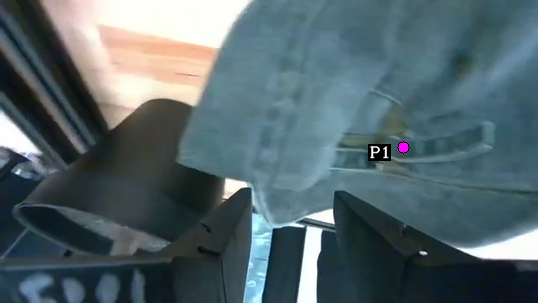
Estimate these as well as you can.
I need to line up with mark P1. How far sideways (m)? 0.073m right.
